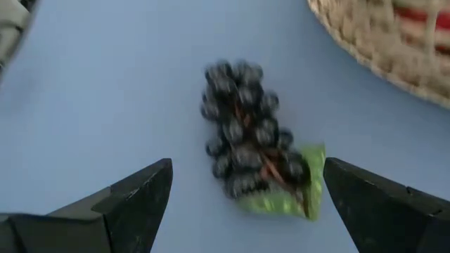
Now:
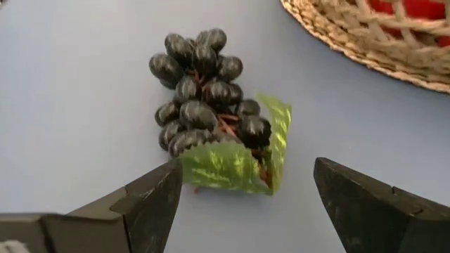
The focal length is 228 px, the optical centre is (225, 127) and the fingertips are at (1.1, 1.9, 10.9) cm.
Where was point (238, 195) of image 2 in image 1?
[279, 218]
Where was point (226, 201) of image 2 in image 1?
[266, 222]
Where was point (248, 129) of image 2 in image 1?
[288, 170]
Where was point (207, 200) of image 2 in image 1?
[247, 220]
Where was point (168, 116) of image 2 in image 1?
[217, 148]
